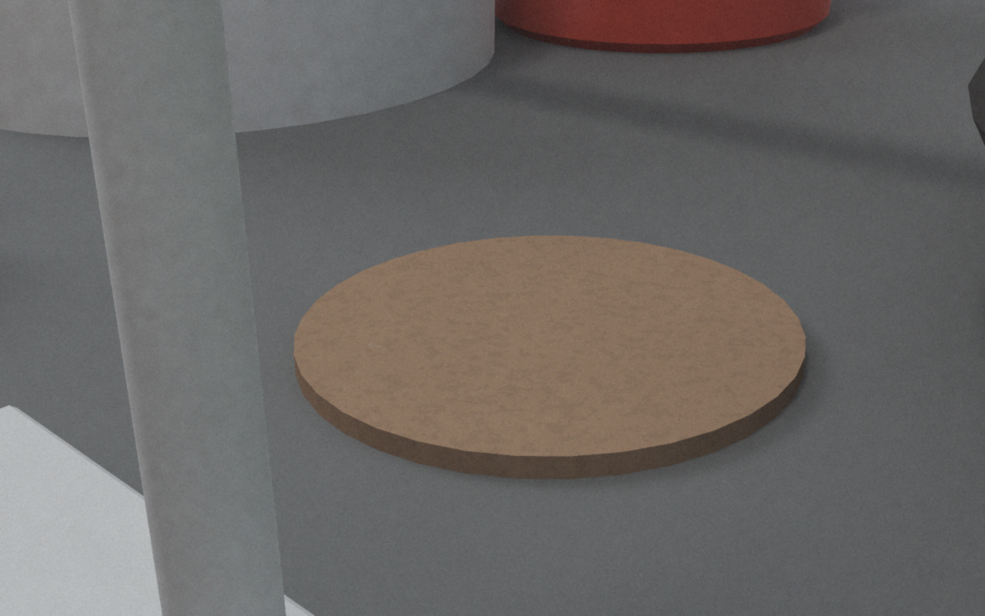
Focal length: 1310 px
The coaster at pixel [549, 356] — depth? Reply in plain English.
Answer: Its depth is about 22.8 cm.
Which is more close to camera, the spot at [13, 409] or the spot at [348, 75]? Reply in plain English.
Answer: Pretty sure it's the spot at [13, 409].
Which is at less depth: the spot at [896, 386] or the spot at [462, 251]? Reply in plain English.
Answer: The spot at [896, 386].
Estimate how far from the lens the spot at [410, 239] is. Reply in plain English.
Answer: Roughly 29.1 cm.
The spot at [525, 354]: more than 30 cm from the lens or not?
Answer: No
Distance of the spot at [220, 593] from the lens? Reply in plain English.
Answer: Maybe 12.7 cm.
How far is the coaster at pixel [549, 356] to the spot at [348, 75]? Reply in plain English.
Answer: Approximately 17.5 cm.
